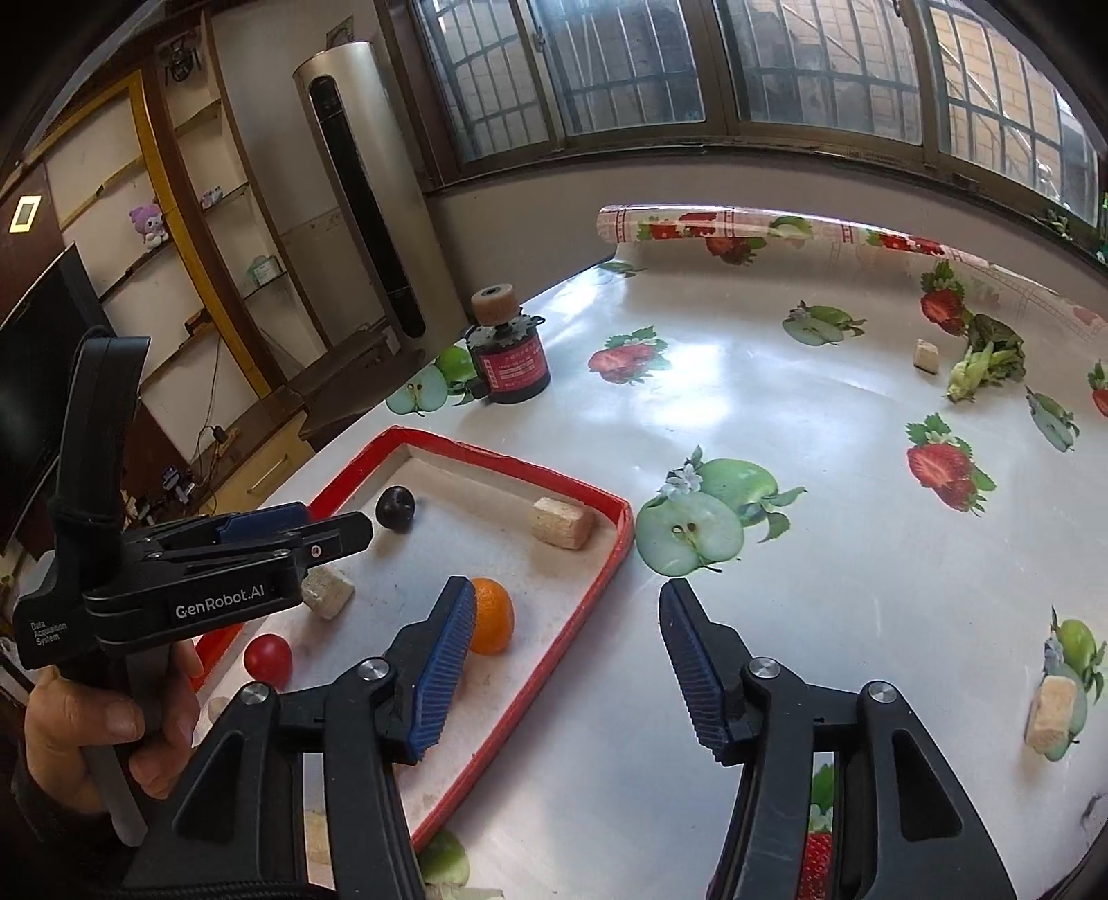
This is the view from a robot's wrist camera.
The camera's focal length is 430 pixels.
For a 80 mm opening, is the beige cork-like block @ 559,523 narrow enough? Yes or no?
yes
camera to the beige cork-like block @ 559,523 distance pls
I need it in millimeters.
217 mm
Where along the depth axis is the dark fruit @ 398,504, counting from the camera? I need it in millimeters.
255 mm
